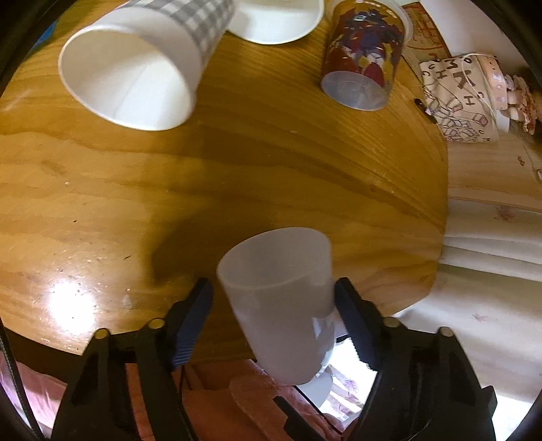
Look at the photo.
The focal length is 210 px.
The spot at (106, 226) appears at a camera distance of 3.8 in.
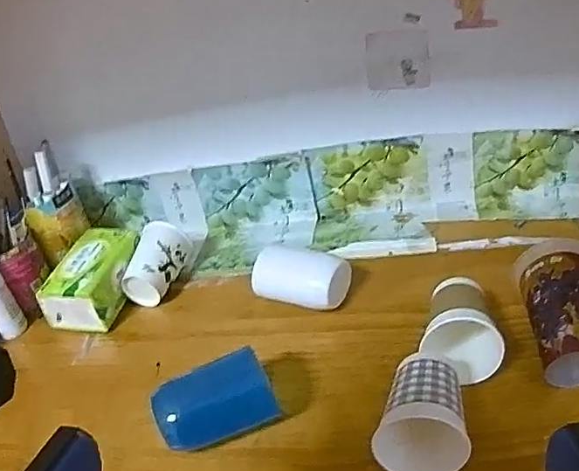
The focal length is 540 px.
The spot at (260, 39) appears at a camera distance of 23.6 in.
